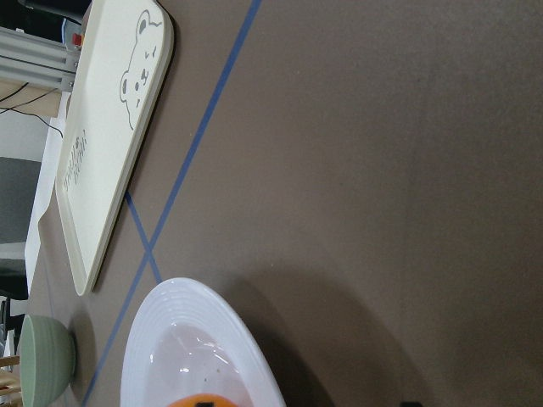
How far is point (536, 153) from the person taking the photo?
13.2 cm

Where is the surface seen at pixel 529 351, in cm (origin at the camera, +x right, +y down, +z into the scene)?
(8.7, 5.0, 13.1)

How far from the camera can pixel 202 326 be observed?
0.237m

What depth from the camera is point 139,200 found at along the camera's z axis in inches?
15.66

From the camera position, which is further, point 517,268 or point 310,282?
point 310,282

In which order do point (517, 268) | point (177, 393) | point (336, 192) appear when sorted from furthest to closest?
point (177, 393) > point (336, 192) > point (517, 268)

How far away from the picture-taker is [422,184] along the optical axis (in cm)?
16.3

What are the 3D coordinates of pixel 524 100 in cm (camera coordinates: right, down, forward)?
(8.8, -3.5, 13.6)

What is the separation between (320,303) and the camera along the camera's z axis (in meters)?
0.204

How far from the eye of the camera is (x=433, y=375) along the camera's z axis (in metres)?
0.156

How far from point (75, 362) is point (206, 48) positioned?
0.480 m

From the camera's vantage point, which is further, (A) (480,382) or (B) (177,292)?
(B) (177,292)

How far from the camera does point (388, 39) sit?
0.590 feet

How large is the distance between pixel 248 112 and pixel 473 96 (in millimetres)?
147

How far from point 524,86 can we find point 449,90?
2.7 cm

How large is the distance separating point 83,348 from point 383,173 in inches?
19.91

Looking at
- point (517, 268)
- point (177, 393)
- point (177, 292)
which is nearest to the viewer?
point (517, 268)

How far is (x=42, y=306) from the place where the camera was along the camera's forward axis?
0.745 metres

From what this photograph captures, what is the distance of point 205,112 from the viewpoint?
0.304 metres

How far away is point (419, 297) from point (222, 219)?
6.05 inches

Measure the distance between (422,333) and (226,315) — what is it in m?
0.096

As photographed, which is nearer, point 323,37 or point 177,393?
point 323,37

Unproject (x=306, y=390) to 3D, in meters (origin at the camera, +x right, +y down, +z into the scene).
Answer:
(0.019, 0.100, 0.208)
